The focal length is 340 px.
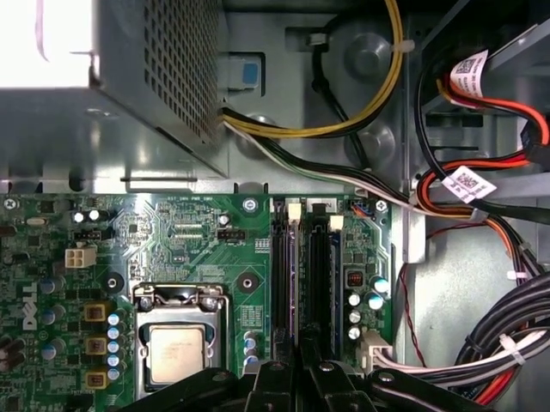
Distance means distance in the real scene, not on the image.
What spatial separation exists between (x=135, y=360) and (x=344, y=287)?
120mm

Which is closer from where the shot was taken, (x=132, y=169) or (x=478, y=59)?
(x=478, y=59)

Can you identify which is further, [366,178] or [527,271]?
[366,178]

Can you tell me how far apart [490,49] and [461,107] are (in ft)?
0.222

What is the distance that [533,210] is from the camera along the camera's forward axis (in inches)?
4.98

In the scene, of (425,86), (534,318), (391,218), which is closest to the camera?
(534,318)

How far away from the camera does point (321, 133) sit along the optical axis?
0.164 metres

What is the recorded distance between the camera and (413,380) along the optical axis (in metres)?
0.101

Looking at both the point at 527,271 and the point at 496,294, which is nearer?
the point at 527,271

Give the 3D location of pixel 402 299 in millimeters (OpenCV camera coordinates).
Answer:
(75, 53, 200)

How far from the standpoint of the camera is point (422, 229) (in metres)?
0.195

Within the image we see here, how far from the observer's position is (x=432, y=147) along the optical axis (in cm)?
19.7

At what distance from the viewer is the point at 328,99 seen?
198 mm

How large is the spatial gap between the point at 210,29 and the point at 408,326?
18.9cm

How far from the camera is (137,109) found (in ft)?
0.209

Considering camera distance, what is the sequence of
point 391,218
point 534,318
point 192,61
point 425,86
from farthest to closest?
point 391,218, point 425,86, point 534,318, point 192,61

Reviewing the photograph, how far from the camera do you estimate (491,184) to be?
11.9cm

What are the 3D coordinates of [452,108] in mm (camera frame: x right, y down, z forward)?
(99, -56, 188)

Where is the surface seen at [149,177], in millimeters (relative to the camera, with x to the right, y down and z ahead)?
(-71, -18, 192)

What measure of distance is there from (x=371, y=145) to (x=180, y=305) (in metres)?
0.141

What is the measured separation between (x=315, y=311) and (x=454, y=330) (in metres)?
0.096

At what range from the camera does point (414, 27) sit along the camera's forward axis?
0.638ft

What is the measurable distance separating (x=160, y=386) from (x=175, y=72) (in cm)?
16.8
